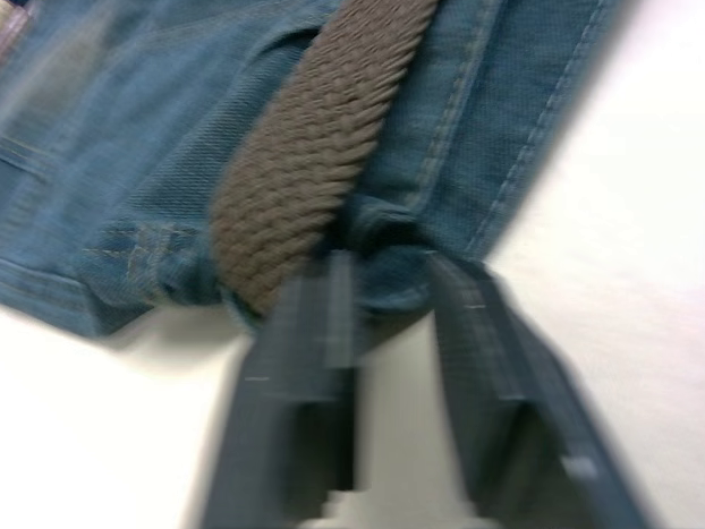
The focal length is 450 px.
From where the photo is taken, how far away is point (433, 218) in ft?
0.358

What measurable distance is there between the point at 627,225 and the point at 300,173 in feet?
0.240

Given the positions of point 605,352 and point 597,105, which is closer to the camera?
point 605,352

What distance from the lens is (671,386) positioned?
80 millimetres

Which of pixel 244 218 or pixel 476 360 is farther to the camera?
pixel 244 218

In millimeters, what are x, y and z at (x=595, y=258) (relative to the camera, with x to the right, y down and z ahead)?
(52, -1, 95)

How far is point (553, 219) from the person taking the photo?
0.334 feet

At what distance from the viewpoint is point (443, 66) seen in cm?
12.1

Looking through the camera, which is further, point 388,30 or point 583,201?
point 388,30

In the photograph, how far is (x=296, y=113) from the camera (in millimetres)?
115

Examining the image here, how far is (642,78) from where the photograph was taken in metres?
0.105

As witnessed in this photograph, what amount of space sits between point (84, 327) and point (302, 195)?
0.126m

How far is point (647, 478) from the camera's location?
3.02 inches

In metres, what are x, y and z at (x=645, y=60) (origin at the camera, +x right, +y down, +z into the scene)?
(0.071, -0.050, 0.106)

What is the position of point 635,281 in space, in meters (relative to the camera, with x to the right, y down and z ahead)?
(0.057, 0.003, 0.090)

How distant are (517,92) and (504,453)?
0.091 m

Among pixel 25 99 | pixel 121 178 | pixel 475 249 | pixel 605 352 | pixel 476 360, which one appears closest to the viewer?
pixel 476 360

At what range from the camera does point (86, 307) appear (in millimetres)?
168

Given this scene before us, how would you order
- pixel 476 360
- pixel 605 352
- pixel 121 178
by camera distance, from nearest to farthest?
pixel 476 360 → pixel 605 352 → pixel 121 178

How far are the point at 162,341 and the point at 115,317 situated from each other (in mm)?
26

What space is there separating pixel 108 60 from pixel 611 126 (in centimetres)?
27.9

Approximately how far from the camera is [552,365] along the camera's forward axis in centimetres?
6.4

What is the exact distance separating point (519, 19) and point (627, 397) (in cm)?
10.2
